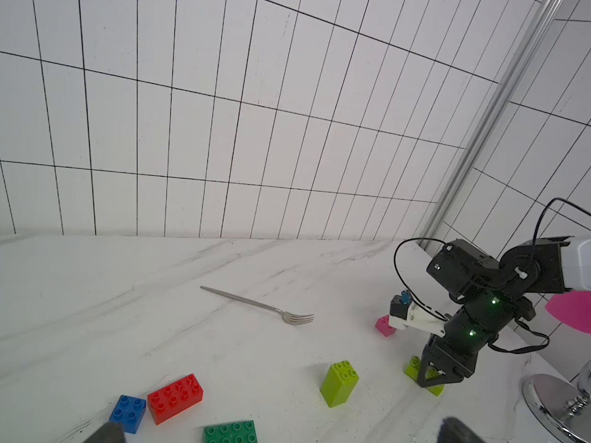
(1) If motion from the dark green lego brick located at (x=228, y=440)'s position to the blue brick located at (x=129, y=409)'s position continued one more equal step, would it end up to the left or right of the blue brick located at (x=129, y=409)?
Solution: left
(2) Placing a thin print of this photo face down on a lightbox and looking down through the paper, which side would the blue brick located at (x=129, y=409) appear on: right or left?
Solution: right
